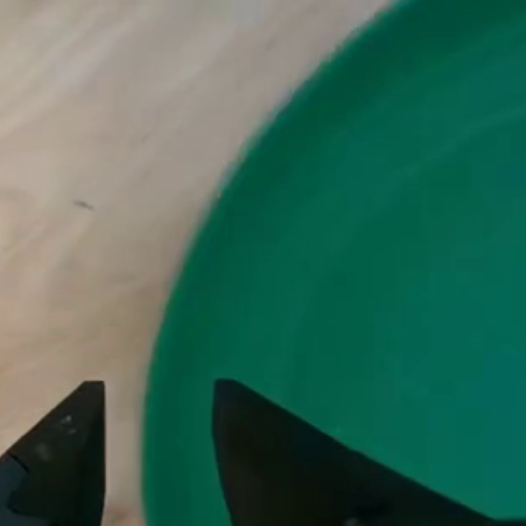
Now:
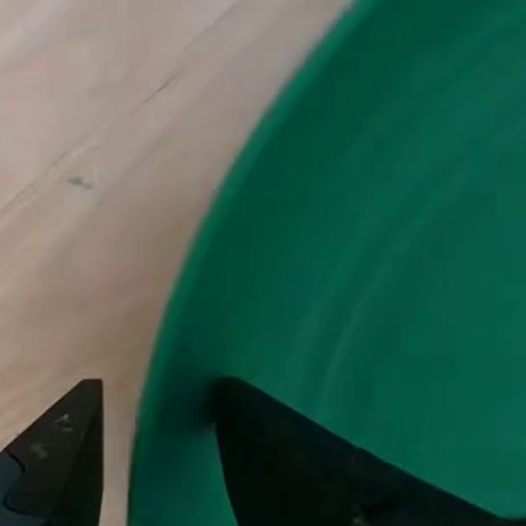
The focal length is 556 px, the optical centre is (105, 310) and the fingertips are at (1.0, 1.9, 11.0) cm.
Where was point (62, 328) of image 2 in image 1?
[77, 309]
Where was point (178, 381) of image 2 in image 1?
[176, 359]
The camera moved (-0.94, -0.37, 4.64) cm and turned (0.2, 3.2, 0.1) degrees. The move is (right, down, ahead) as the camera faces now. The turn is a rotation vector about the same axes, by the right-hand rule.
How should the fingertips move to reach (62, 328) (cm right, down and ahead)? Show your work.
In image 1: (77, 309)
Lens distortion: small
Corrected for the turn = (77, 309) rotated by (-0.2, -3.2, -0.1) degrees = (46, 311)
Disparity in y = 311 − 328 = -17 px
Pixels from centre = 311 − 310 = 1 px
Depth = (focal length × move down − pixels from centre × move ahead) ÷ disparity = (556 × (-0.37) − 1 × 4.64) ÷ (-17) = (-205.72 − 4.64) ÷ (-17) = -210.36 ÷ (-17) = 12.4 cm
Right of the camera = (x − centre x) × depth ÷ focal length = (62 − 105) × 12.4 ÷ 556 = -1.0 cm
Down from the camera = (y − centre y) × depth ÷ focal length = (328 − 310) × 12.4 ÷ 556 = 0.4 cm
From the fingertips = (right, down, depth) − fingertips = (-1.0, 0.4, 12.4) − (1.0, 1.9, 11.0) = (-2.0, -1.5, 1.4) cm
If I closed now, would that point be between the fingertips? no
